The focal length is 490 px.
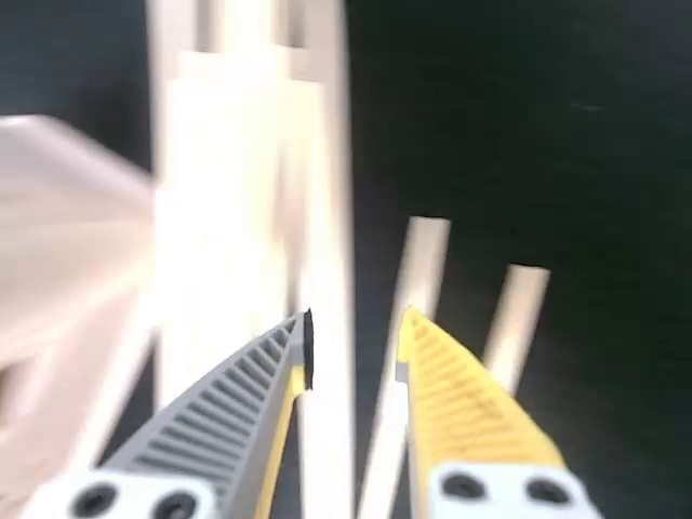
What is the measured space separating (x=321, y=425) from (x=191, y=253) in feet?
0.23

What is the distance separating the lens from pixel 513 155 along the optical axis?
0.14 metres

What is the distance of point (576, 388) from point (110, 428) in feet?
0.51

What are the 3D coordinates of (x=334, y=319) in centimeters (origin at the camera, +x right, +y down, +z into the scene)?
(0.0, 2.1, 15.7)

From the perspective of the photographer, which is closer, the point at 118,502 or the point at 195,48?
the point at 118,502

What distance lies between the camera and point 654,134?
132 millimetres

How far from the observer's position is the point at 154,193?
6.34 inches

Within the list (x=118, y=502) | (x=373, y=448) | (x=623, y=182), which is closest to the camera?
(x=118, y=502)

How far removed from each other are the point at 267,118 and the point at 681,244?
0.12 m

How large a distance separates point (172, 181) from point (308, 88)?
0.174 feet

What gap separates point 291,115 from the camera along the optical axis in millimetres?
149

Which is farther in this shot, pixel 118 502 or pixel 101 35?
pixel 101 35

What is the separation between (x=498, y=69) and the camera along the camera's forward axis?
0.14 meters

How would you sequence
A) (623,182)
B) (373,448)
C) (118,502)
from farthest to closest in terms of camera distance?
1. (373,448)
2. (623,182)
3. (118,502)

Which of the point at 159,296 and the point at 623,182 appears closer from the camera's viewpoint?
the point at 623,182

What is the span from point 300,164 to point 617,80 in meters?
0.09

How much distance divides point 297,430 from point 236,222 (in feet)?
0.24

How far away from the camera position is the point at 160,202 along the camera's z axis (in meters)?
0.16

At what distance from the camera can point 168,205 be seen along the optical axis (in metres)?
0.16

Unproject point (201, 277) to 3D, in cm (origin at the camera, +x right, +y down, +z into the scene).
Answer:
(-4.4, 0.8, 16.2)

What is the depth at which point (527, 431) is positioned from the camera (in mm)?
87

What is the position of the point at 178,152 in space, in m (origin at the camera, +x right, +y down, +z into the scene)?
(-0.050, -0.032, 0.157)

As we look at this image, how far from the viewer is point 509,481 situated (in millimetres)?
73
